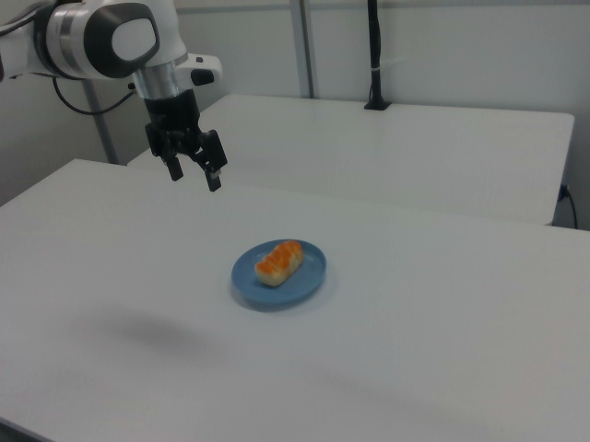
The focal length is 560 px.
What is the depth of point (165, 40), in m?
0.77
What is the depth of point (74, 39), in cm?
68.5
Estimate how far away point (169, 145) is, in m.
0.89
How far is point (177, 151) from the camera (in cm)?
89.9
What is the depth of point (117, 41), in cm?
69.2
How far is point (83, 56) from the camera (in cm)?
68.9
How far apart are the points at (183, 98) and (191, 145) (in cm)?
7.6
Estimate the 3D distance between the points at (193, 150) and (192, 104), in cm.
7.3
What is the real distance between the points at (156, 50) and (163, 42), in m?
0.02
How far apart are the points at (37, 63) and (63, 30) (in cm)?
7.5
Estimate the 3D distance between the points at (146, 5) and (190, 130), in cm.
19.0
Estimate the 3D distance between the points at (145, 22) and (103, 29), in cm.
6.0
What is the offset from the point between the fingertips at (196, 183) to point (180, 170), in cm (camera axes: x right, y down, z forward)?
-3.2, -2.4, 2.3
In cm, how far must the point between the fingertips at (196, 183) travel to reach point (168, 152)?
7.1
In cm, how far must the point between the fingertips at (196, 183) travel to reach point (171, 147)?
7.4
